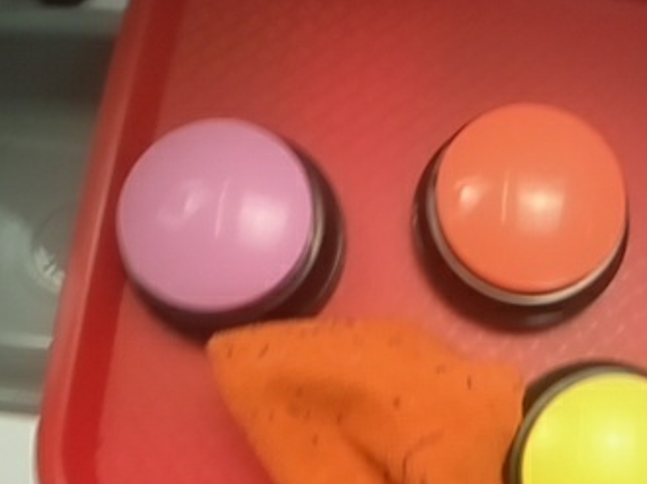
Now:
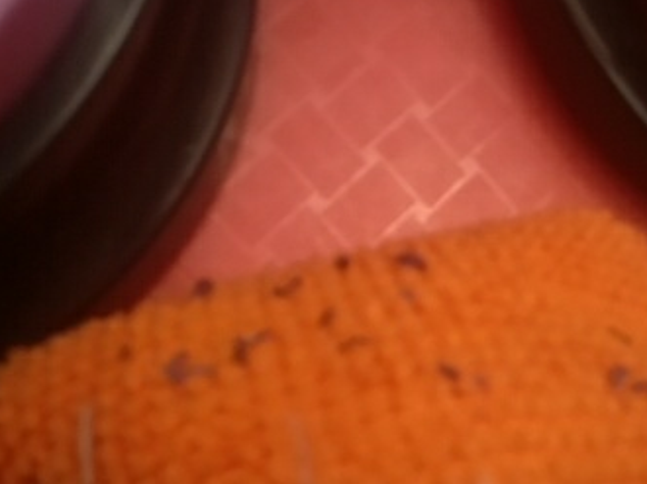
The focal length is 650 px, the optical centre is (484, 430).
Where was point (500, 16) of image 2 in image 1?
[419, 252]
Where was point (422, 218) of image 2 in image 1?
[388, 307]
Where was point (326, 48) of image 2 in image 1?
[368, 261]
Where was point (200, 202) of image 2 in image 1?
[330, 300]
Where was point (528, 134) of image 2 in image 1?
[423, 285]
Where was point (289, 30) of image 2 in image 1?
[359, 256]
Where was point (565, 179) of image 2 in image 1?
[433, 298]
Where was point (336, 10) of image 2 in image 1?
[372, 251]
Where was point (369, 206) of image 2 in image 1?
[373, 304]
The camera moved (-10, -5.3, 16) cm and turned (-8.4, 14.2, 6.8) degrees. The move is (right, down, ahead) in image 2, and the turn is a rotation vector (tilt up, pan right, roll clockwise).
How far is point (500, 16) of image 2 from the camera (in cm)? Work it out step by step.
Same point in image 1: (419, 252)
Lens distortion: too large to triangulate
Depth by eye ≈ 7.3 cm
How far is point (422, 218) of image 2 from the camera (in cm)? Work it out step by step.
Same point in image 1: (388, 307)
Lens distortion: small
Corrected for the turn = (388, 307) rotated by (8.4, -14.2, -6.8) degrees = (184, 215)
Parallax in x = 184 − 422 = -238 px
Pixels from centre = 184 − 484 = -300 px
Depth = (focal length × move right − pixels from centre × move ahead) / parallax = (650 × (-10) − (-300) × 16) / (-238) = (-6500 − (-4800)) / (-238) = -1700 / (-238) = 7.1 cm
